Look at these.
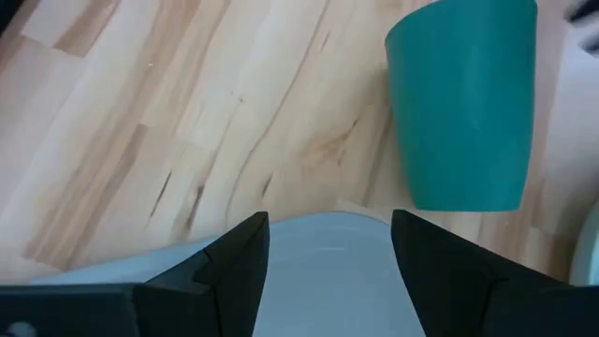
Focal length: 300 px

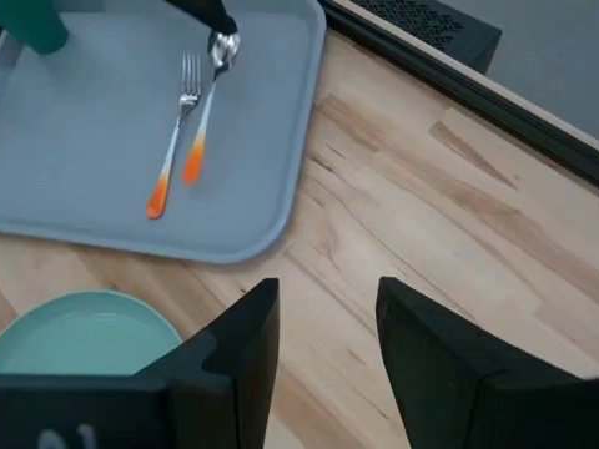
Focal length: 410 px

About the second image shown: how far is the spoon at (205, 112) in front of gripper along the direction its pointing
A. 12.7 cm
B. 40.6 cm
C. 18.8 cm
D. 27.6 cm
B
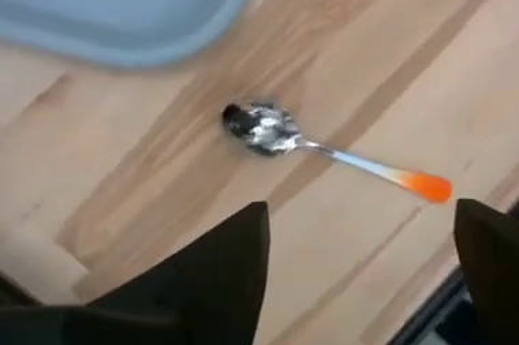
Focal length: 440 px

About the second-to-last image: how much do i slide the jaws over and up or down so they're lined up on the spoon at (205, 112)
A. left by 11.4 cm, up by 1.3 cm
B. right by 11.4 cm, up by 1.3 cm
A
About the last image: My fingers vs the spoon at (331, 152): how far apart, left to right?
left by 0.4 cm
